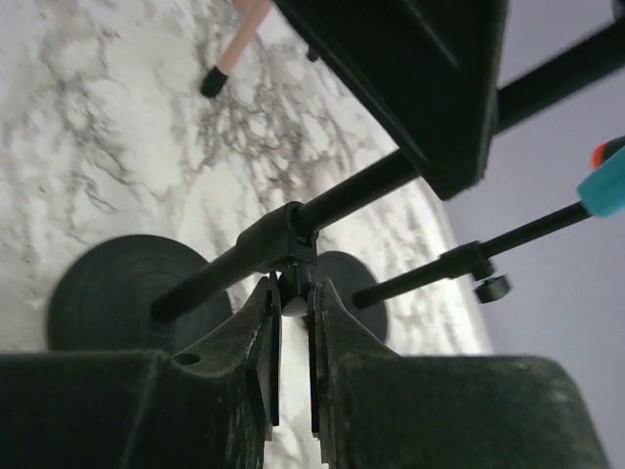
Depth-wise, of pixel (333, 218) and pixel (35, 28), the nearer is pixel (333, 218).
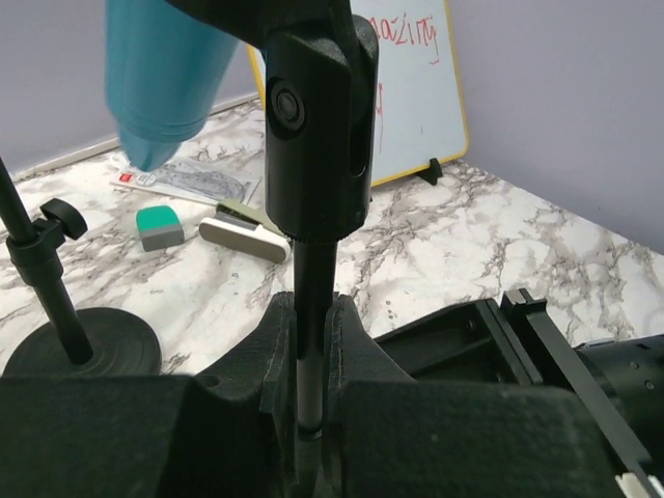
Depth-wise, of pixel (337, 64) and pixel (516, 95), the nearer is pixel (337, 64).
